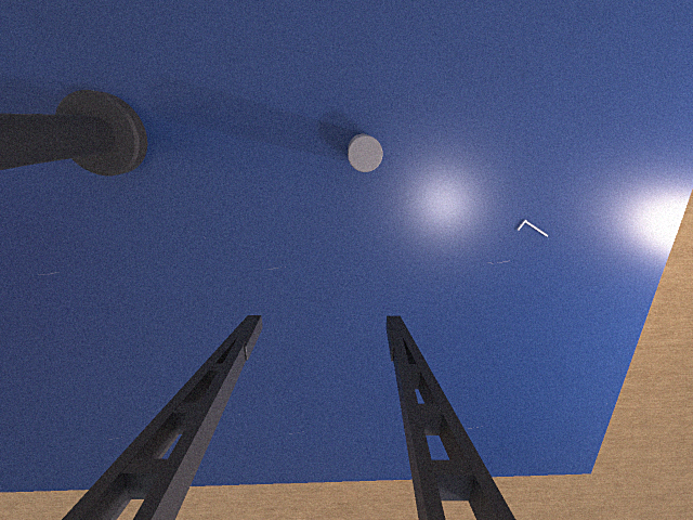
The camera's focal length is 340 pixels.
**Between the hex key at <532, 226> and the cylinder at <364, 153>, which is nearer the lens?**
In this photo, of the cylinder at <364, 153> and the hex key at <532, 226>, the one closer to the camera is the cylinder.

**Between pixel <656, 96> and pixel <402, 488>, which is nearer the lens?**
In this photo, of pixel <402, 488> and pixel <656, 96>, the one closer to the camera is pixel <656, 96>.

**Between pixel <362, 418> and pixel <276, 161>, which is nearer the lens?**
In this photo, of pixel <276, 161> and pixel <362, 418>, the one closer to the camera is pixel <276, 161>.

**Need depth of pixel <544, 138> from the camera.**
From the lens, pixel <544, 138> is about 39.7 centimeters away.

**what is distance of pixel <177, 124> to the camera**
Pixel <177, 124> is at a depth of 39.2 centimeters.

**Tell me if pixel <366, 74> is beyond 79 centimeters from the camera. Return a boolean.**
False

